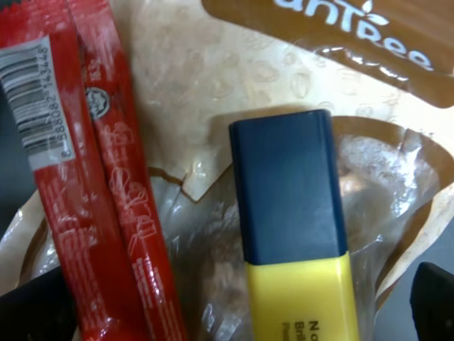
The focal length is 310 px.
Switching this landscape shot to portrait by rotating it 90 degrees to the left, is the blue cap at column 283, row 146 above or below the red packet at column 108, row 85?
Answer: Above
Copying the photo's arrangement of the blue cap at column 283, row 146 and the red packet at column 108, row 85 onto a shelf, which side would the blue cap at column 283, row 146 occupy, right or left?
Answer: Right
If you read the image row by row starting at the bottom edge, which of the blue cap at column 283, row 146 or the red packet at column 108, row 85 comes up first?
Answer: The blue cap
